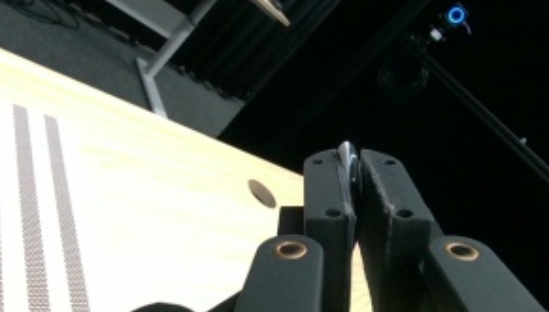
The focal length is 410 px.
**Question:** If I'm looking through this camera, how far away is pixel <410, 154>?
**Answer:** approximately 158.0 centimetres

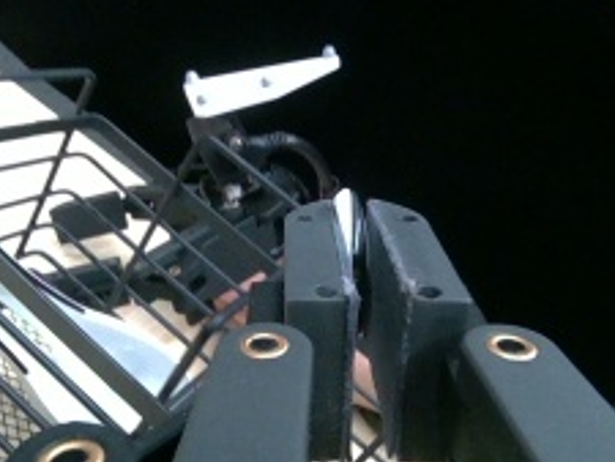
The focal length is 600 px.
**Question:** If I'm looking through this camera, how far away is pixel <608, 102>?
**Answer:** approximately 106.7 centimetres

